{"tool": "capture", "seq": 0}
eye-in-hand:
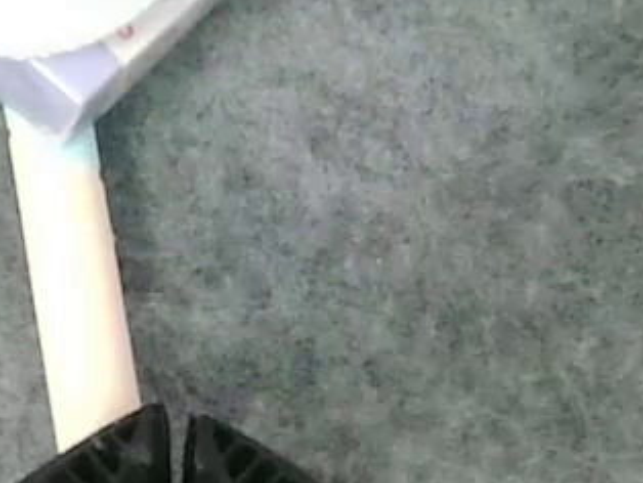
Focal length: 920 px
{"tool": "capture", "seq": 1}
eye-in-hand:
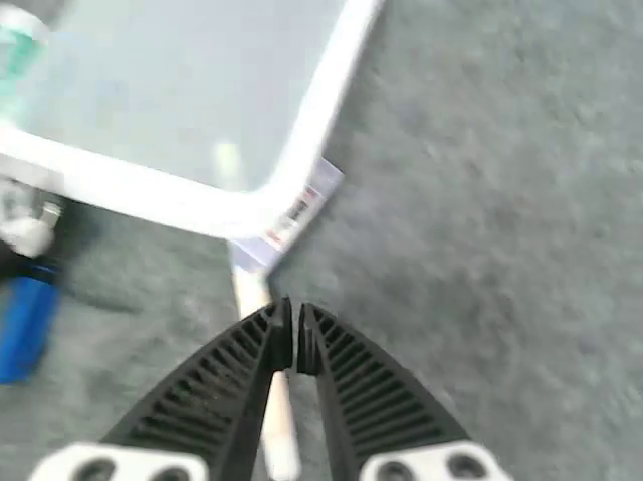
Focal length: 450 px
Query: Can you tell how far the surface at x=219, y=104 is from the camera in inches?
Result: approximately 9.1 in
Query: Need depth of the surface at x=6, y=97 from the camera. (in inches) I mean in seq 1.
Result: approximately 8.2 in
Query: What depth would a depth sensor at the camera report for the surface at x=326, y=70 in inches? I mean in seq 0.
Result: approximately 5.9 in
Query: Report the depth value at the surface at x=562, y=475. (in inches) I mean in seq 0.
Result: approximately 5.7 in
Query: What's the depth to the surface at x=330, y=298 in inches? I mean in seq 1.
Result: approximately 8.0 in
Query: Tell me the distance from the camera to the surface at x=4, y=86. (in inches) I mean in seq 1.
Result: approximately 8.2 in
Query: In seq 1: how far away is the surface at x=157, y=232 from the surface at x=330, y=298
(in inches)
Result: approximately 3.3 in
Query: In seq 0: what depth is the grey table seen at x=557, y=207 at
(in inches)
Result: approximately 6.0 in
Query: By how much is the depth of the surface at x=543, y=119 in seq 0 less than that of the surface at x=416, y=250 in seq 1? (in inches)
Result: 2.3 in
